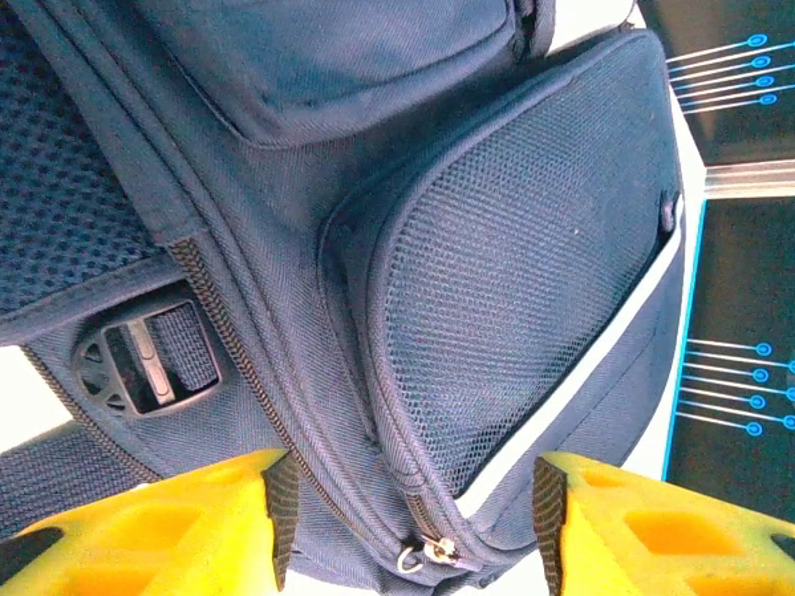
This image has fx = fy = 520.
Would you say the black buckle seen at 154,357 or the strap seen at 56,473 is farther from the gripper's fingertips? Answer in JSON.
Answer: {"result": "strap"}
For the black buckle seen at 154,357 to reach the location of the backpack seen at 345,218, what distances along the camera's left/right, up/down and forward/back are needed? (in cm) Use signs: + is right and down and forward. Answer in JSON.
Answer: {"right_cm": 5.1, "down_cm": -3.9, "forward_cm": 1.2}
